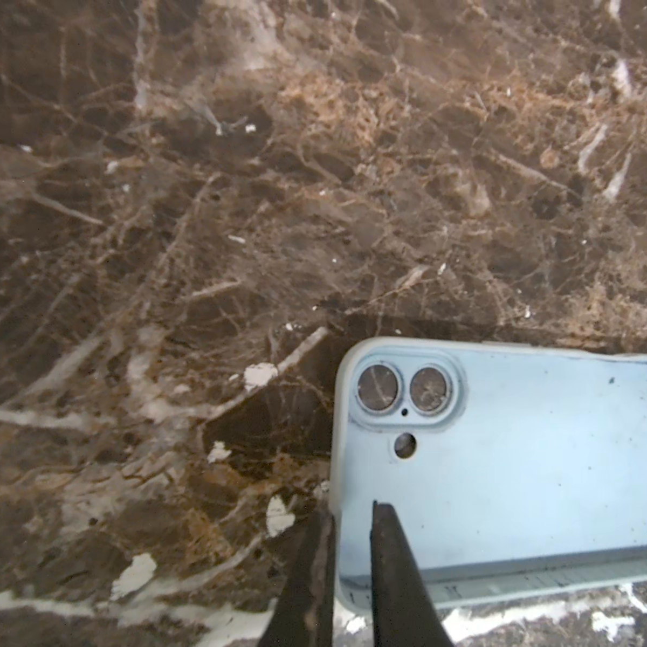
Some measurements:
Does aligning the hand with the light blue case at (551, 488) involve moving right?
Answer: yes
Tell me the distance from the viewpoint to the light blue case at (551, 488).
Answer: 5.0 inches
